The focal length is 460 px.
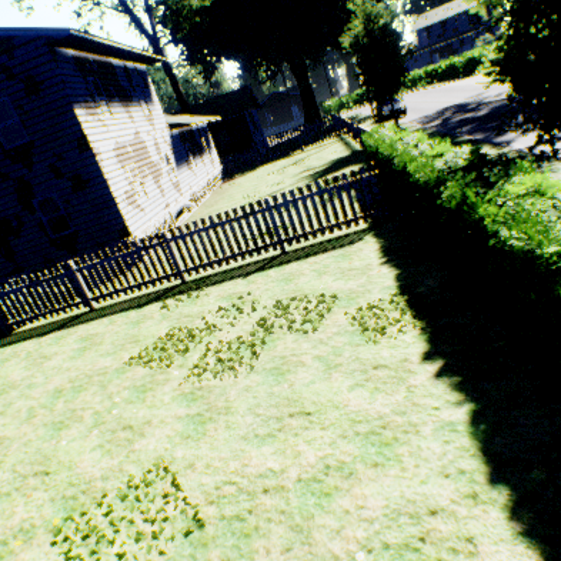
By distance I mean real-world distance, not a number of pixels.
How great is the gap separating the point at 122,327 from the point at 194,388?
4.88 metres

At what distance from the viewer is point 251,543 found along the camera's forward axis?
4.44 m

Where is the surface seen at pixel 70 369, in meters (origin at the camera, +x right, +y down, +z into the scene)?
(-4.73, 2.00, 10.13)

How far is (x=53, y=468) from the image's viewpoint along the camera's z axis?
6.69 metres

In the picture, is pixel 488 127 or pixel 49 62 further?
pixel 488 127

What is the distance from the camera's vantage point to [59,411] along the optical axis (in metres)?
8.36

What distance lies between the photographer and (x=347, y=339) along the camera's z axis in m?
7.48

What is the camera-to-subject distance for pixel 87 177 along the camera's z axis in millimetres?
16673

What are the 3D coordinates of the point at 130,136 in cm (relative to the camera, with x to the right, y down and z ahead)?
(-660, -631, 1997)

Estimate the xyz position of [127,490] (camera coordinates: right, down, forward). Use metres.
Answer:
(-1.95, 2.67, 5.73)

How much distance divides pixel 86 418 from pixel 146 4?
1523 inches

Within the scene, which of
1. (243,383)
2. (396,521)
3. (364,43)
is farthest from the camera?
(364,43)

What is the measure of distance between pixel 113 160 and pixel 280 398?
14.4 m

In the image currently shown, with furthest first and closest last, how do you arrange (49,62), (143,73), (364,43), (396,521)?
(364,43)
(143,73)
(49,62)
(396,521)

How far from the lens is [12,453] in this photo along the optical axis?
7506mm

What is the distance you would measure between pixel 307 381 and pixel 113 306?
888 cm

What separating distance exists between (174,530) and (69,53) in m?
17.3

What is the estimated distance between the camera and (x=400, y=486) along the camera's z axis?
452 centimetres

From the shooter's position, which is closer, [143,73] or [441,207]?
[441,207]

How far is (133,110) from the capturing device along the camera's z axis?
21151 mm

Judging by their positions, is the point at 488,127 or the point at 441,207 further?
the point at 488,127

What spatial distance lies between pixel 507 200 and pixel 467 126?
1849 centimetres

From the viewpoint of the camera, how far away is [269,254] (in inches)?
526
